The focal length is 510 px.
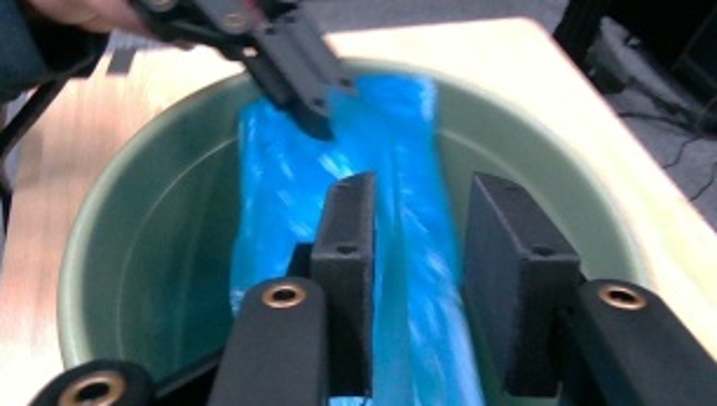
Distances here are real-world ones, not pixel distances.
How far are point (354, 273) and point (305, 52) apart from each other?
0.12 metres

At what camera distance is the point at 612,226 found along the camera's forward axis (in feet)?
0.69

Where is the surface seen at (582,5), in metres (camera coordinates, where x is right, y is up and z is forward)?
(0.646, 0.569, 1.439)

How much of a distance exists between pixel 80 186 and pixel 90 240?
11.70 inches

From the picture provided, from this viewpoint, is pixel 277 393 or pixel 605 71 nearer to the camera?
pixel 277 393

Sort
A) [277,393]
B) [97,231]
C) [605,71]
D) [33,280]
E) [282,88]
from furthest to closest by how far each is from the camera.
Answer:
[605,71]
[33,280]
[97,231]
[282,88]
[277,393]

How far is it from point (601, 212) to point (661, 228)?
1.008 ft

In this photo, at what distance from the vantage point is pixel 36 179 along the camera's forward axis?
442 mm

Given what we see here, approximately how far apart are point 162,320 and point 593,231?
0.651 ft

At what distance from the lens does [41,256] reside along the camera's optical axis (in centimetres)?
39.8

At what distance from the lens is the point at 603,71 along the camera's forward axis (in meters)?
1.56

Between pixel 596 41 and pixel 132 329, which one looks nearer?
pixel 132 329

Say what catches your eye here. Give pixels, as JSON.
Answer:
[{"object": "bag", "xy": [392, 125]}]

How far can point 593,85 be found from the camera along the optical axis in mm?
1597

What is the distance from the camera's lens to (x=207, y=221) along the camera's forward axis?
26.2 cm

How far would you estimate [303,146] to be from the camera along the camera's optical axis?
0.17 m

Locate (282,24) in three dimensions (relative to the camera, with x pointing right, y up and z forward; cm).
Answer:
(-2.6, 6.1, 17.3)

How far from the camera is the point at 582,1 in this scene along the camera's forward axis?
4.705 feet
